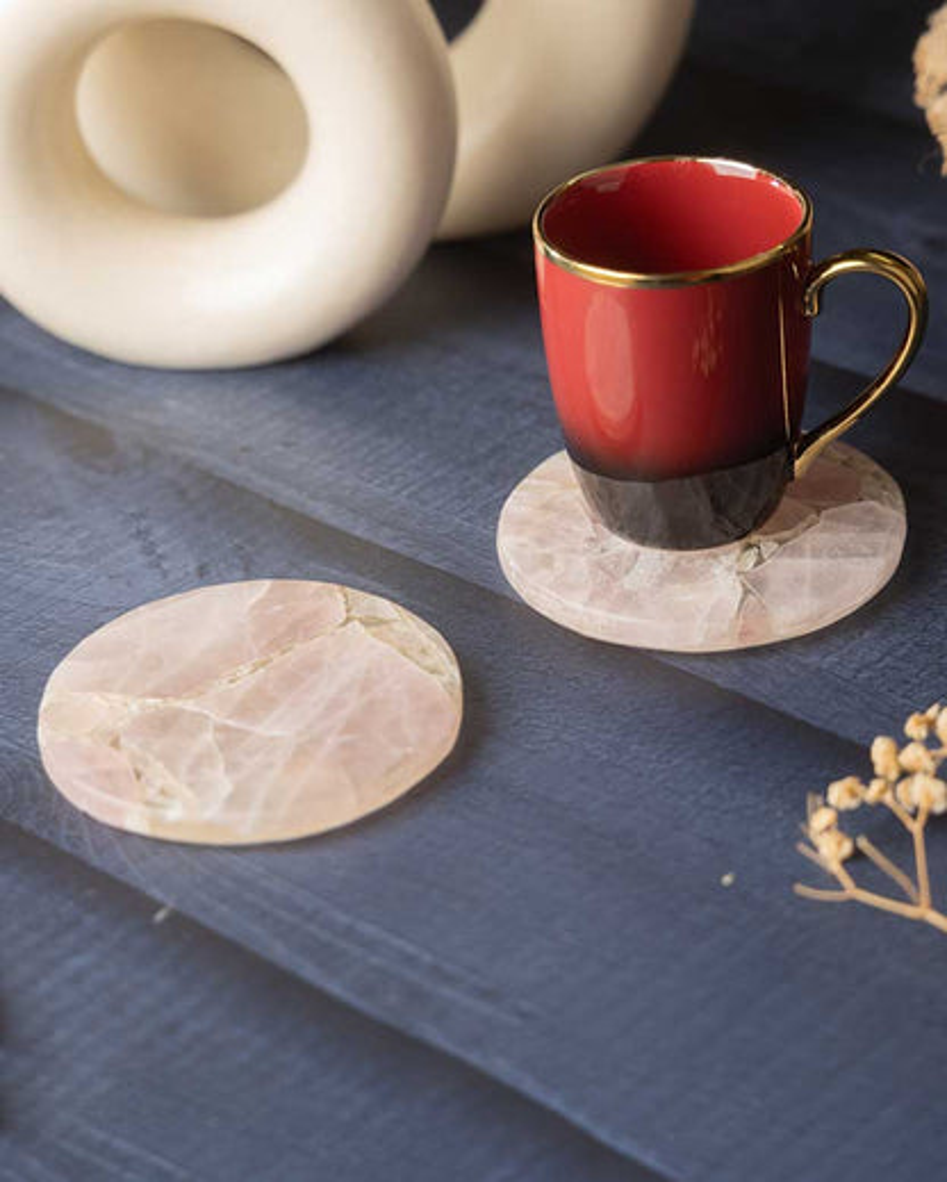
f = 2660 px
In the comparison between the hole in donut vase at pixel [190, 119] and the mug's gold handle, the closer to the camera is the mug's gold handle.
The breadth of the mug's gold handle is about 1.1 inches.
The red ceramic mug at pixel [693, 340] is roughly 3.8 inches across.
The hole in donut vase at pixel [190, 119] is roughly 2.8 inches across.
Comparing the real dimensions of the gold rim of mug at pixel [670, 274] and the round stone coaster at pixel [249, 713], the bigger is the round stone coaster.
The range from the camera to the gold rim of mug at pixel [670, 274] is 25.6 inches.
